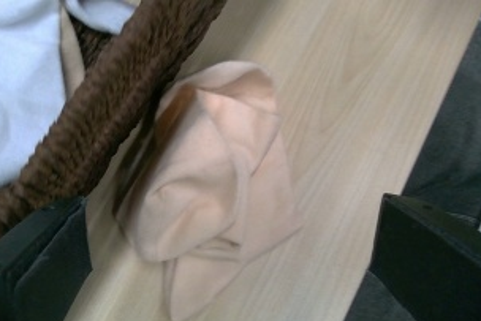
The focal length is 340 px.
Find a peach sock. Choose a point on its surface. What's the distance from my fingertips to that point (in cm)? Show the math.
Where the fingertips would meet: pixel (227, 212), depth: about 11.4 cm
Peach sock: pixel (211, 190), depth: about 20.8 cm
Ahead = object depth - fingertip depth = 20.8 - 11.4 = 9.4 cm
Right of the fingertips: about -0.2 cm
Down from the fingertips: about -0.7 cm
Total distance = sqrt(ahead^2 + right^2 + down^2) = sqrt(9.4^2 + (-0.2)^2 + (-0.7)^2) = 9.4 cm
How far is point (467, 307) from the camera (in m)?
0.07
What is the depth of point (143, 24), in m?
0.10
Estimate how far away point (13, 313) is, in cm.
6.1
